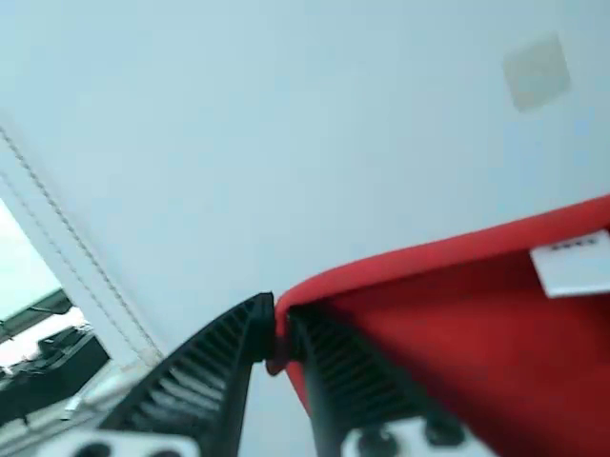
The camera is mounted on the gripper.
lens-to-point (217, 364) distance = 9.8 cm
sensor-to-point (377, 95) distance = 47.7 cm
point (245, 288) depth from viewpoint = 54.5 cm
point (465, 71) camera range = 46.5 cm
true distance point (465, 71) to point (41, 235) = 52.4 cm
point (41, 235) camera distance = 52.9 cm
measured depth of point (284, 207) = 51.5 cm
